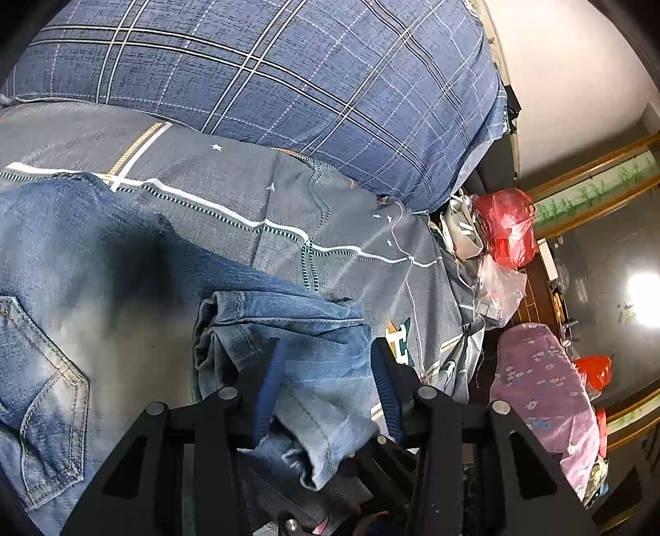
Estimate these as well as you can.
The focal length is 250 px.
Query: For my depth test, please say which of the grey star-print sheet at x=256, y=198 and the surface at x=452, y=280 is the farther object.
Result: That's the surface at x=452, y=280.
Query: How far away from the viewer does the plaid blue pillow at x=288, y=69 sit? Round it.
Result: 23 centimeters from the camera.
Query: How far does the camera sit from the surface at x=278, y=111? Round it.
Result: The camera is 28 centimeters from the surface at x=278, y=111.
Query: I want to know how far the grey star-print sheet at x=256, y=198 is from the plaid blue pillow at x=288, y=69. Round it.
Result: Just about 17 centimeters.
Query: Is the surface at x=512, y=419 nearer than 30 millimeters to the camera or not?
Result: no
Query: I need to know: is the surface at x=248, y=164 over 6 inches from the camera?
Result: yes
